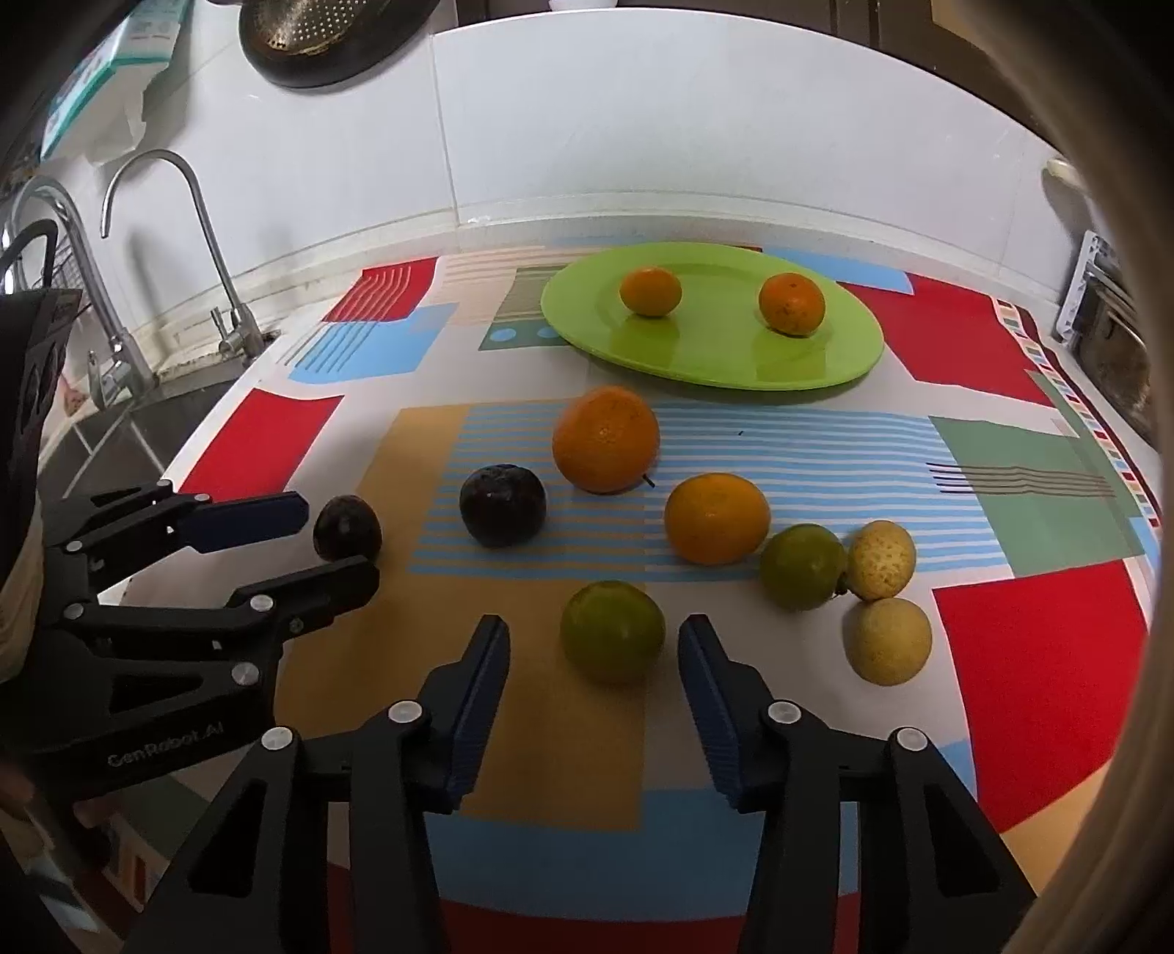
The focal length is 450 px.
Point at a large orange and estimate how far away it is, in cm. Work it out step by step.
Location: (605, 445)
Opposite edges: (568, 480), (645, 402)
Span in the image = sqrt((645 - 568)^2 + (480 - 402)^2) = 110 px
Actual span: about 3.9 cm
Distance from the camera = focal length * actual span / span in the image = 450 * 3.9 / 110 = 16.0 cm
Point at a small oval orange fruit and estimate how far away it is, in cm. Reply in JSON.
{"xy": [789, 299], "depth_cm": 22.7}
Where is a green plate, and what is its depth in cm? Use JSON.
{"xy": [715, 339], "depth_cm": 24.5}
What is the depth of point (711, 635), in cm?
10.1
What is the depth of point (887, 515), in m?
0.160
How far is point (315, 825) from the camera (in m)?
0.051
